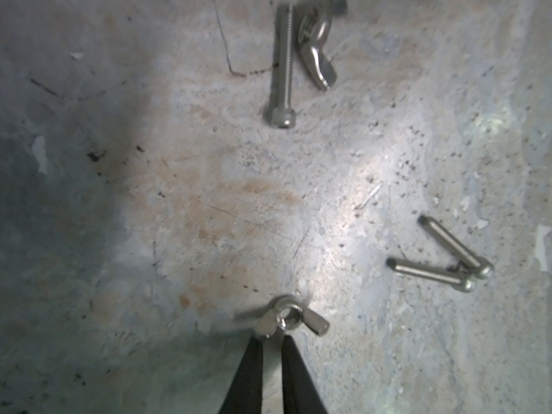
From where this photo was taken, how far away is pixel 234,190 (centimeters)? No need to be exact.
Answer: About 9 centimeters.
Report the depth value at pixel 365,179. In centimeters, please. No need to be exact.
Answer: Maybe 9 centimeters.
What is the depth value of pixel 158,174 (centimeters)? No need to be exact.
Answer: That's 8 centimeters.
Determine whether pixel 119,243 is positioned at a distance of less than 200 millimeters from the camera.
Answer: yes
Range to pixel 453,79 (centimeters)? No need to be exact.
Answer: 9 centimeters, roughly.
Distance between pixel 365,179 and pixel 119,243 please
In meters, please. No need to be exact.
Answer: That's roughly 0.10 meters.
